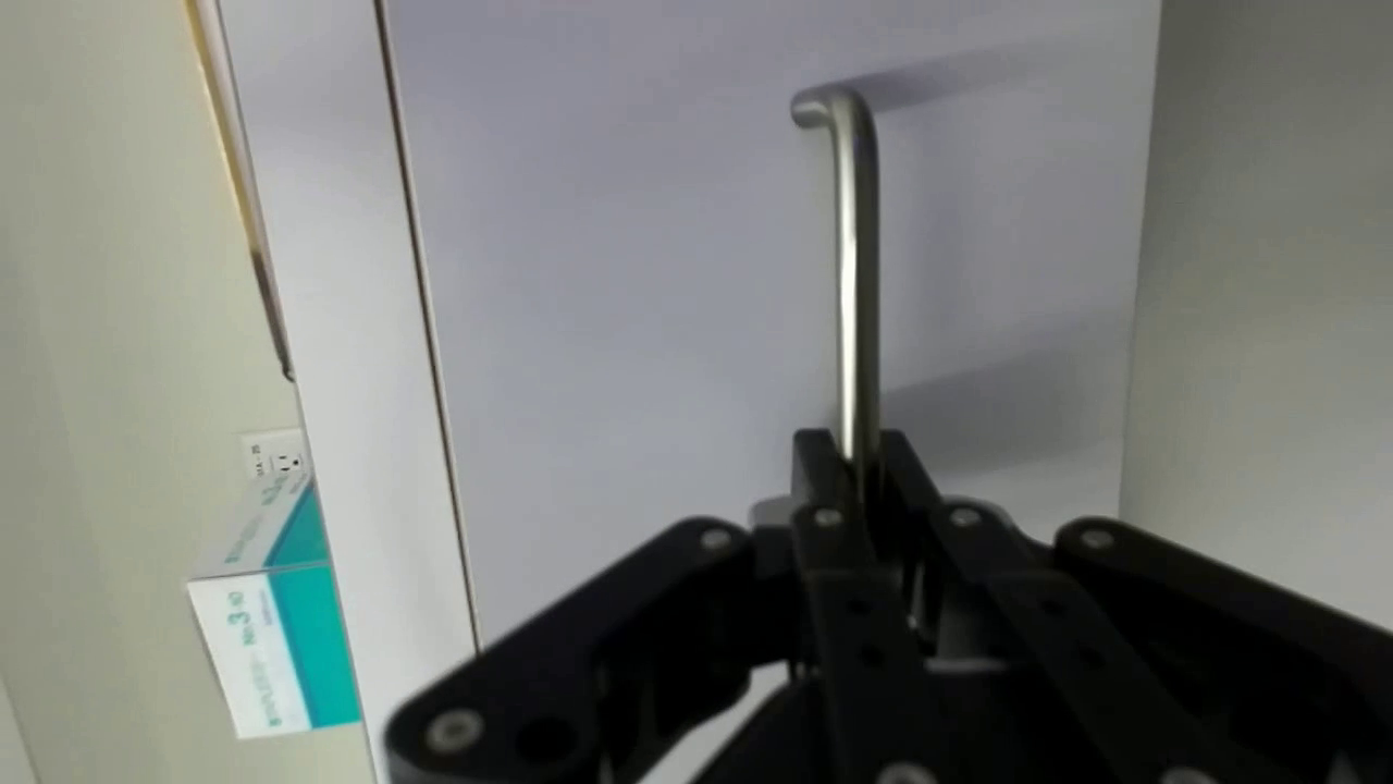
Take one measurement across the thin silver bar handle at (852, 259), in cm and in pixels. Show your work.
Actual span ≈ 7.3 cm
Endpoints: (828, 86), (879, 442)
Span in the image = √((879 − 828)² + (442 − 86)²) = 360 px
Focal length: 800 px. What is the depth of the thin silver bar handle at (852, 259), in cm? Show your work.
Distance = focal length × actual span / span in the image = 800 × 7.3 / 360 = 16.2 cm
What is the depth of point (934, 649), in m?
0.126
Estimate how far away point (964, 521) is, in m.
0.126
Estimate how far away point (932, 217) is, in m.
0.183
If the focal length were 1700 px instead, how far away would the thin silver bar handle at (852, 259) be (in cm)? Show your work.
Distance = focal length × actual span / span in the image = 1700 × 7.3 / 360 = 34.5 cm
